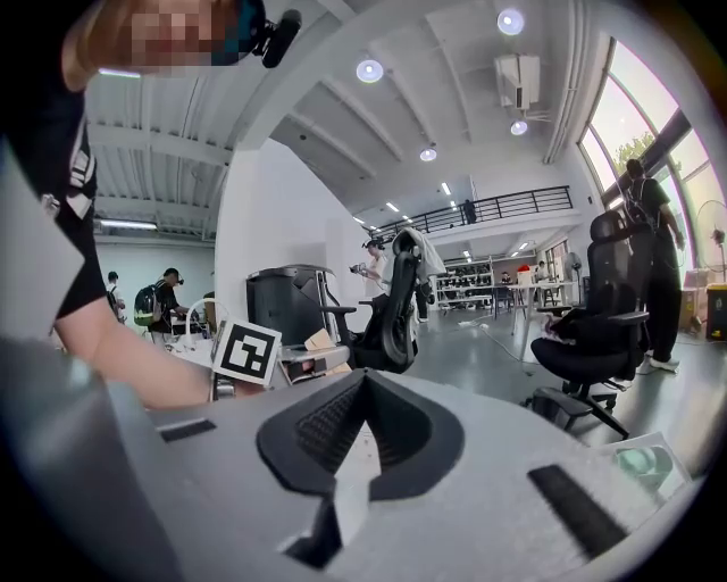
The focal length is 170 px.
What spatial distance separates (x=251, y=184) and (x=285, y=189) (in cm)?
145.4

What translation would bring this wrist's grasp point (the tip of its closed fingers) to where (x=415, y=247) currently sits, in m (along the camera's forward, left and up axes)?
(0.946, -0.320, 0.300)

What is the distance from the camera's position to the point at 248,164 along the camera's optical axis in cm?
122.2

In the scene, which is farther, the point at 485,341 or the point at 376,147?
the point at 376,147

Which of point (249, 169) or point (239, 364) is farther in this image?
point (249, 169)

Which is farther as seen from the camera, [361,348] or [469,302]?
[469,302]

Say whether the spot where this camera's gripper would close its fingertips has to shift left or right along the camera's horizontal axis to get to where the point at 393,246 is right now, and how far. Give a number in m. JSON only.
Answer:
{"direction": "right", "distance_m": 0.165}

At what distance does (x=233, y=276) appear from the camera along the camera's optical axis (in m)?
1.17

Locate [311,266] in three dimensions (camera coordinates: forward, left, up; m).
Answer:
(1.341, 0.441, 0.156)

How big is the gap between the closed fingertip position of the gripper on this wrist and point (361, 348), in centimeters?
100.2

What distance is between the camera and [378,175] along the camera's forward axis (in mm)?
6272

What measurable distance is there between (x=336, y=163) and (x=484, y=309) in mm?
6966

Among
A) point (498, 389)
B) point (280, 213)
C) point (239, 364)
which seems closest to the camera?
point (239, 364)

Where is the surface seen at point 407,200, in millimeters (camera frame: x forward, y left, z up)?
(6925, -1797, 3737)

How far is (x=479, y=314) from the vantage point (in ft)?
13.14

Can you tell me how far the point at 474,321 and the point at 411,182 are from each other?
570.2 cm

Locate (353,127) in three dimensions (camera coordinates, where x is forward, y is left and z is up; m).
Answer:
(4.217, 0.389, 4.963)

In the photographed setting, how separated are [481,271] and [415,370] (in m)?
4.79

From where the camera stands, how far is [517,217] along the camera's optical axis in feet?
12.45

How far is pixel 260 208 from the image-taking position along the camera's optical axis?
2.10 meters

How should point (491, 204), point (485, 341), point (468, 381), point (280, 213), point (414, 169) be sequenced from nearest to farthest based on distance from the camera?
point (468, 381) < point (485, 341) < point (280, 213) < point (491, 204) < point (414, 169)

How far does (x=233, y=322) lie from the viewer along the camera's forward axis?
0.522 feet

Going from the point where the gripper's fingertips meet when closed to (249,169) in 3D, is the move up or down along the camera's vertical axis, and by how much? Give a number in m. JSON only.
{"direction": "up", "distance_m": 1.144}

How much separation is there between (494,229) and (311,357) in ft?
19.61

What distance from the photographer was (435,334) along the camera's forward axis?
2.87 metres

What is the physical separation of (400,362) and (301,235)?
99.14 inches

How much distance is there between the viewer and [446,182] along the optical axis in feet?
18.30
